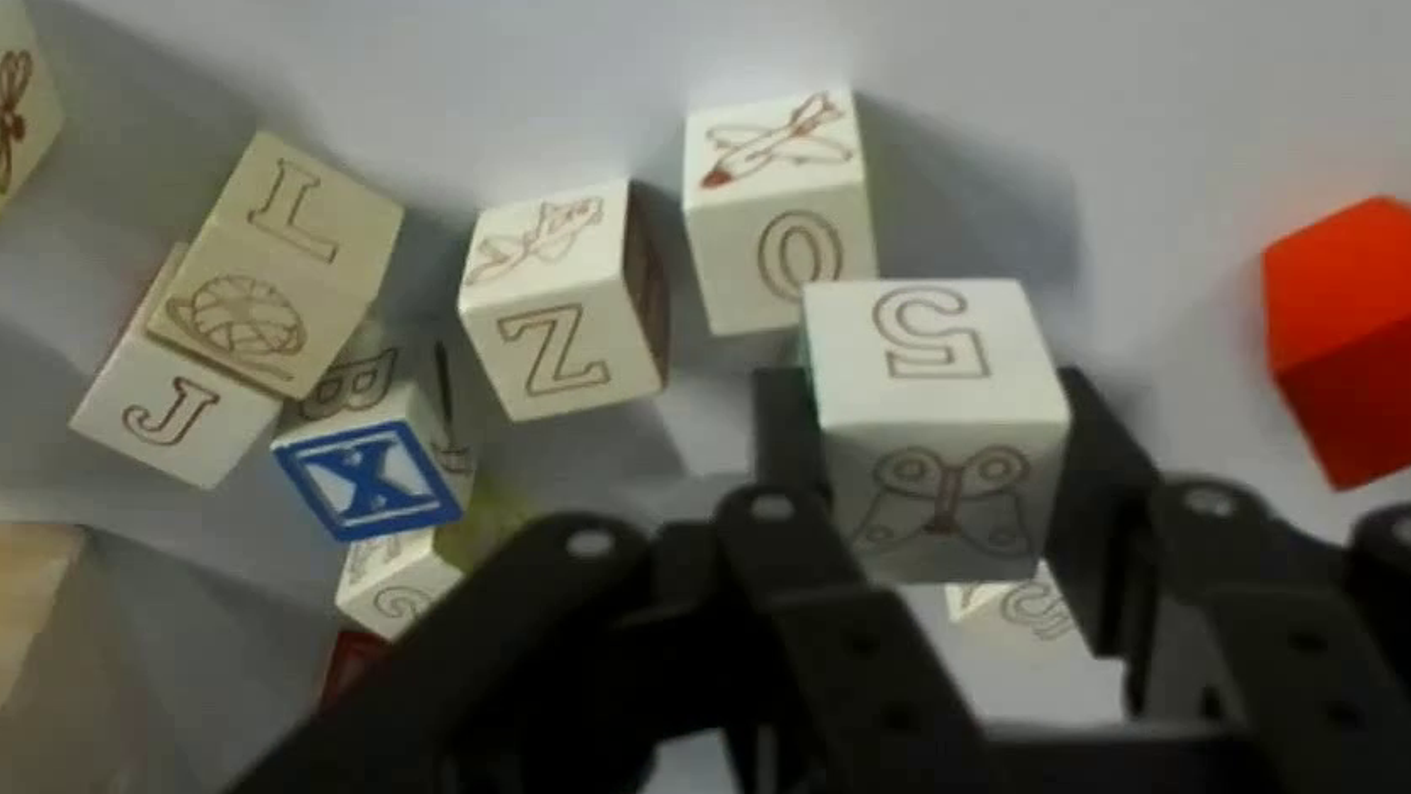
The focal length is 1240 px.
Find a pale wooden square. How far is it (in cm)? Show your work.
Pixel: (936, 352)
Opposite edges: (934, 281), (939, 583)
Span in pixels = √((939 − 934)² + (583 − 281)²) = 302 px
Actual span ≈ 4.1 cm
Depth = focal length × actual span / span in pixels = 1240 × 4.1 / 302 = 16.8 cm
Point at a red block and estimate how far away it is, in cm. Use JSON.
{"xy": [1408, 345], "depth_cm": 21.6}
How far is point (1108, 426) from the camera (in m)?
0.147
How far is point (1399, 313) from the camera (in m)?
0.215
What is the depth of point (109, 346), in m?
0.267
